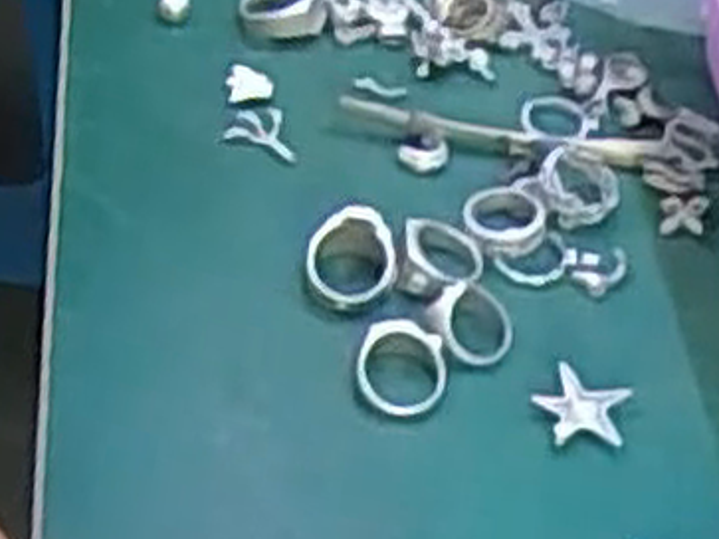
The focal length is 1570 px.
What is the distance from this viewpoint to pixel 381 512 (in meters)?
0.375

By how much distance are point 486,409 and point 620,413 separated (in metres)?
0.034

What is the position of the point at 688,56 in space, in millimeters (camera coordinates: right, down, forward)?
(107, -69, 507)

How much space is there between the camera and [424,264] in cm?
42.3

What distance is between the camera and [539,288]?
1.415ft

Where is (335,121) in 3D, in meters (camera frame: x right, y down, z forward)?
(-0.007, -0.044, 0.468)

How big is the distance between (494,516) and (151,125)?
0.159m

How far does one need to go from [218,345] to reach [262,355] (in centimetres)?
1.2

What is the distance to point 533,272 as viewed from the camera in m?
0.433

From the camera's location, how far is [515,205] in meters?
0.444

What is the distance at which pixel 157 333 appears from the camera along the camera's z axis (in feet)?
1.340

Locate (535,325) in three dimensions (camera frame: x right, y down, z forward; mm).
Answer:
(47, 15, 421)

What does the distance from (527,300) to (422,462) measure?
0.210ft

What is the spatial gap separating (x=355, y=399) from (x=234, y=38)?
0.468ft

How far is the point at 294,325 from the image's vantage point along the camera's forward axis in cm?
41.2

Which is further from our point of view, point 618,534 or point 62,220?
point 62,220

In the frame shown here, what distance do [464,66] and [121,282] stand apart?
0.139 m

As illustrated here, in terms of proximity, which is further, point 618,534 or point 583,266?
point 583,266

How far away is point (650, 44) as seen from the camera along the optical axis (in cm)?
50.1

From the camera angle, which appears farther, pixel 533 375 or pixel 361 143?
pixel 361 143

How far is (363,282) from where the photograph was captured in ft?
1.380
